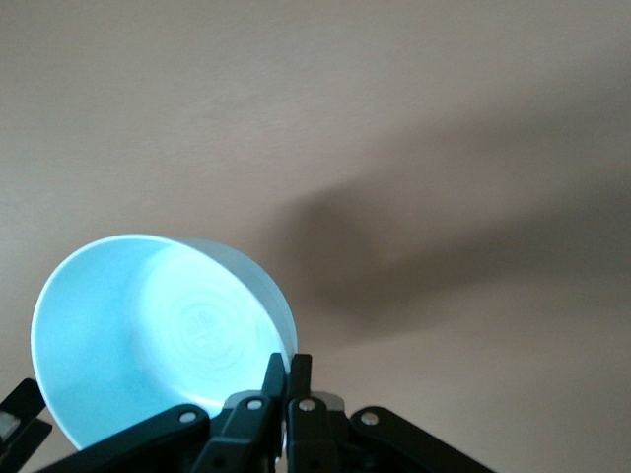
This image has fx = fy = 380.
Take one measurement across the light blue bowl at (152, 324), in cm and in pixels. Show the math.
Real span: about 10.9 cm
Edges: (32, 358), (282, 296)
Span in pixels = sqrt((282 - 32)^2 + (358 - 296)^2) = 258 px
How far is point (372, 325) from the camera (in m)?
0.298
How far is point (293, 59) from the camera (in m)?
0.250
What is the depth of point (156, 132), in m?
0.287
